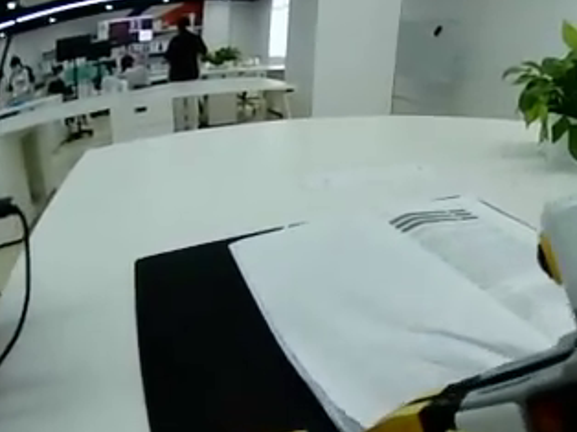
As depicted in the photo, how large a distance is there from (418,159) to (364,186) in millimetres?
232

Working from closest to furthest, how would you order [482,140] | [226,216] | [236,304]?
1. [236,304]
2. [226,216]
3. [482,140]

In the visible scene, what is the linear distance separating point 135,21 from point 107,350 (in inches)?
206.56

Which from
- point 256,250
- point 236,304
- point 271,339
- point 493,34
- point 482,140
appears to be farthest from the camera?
point 493,34

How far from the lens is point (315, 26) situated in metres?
2.689

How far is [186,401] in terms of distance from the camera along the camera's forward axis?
0.238 meters

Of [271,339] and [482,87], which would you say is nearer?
[271,339]

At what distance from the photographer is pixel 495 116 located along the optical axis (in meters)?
2.787

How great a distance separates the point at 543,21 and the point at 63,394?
325.7cm

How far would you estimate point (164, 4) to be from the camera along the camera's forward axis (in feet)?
19.733

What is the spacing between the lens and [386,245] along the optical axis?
0.407 m

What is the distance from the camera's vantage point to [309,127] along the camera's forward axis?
1051 millimetres

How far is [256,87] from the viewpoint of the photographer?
2.539m

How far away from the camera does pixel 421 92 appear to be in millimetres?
3585

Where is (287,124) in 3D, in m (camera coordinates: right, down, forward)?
(-0.010, -0.269, 1.118)

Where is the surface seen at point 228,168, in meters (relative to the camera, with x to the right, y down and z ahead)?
(-0.114, -0.090, 0.721)

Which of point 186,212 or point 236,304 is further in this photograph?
point 186,212

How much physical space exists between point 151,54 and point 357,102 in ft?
10.301

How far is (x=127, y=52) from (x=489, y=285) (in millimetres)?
5193

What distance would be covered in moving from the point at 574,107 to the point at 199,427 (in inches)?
38.73

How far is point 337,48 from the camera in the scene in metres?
2.788

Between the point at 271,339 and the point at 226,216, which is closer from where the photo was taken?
the point at 271,339

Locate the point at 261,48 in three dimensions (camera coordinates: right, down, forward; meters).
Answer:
(-0.616, -3.077, 6.708)
